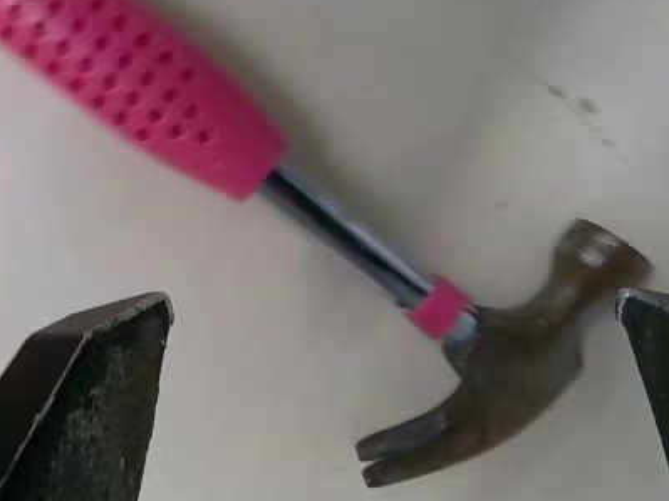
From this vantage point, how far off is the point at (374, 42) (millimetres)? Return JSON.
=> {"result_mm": 128}
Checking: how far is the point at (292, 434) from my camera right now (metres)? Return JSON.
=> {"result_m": 0.137}
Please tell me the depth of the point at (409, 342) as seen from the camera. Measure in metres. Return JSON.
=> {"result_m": 0.137}
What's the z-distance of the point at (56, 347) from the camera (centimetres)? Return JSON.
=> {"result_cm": 6.8}
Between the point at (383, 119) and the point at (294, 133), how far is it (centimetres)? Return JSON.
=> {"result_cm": 1.8}
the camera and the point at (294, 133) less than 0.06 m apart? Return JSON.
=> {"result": false}
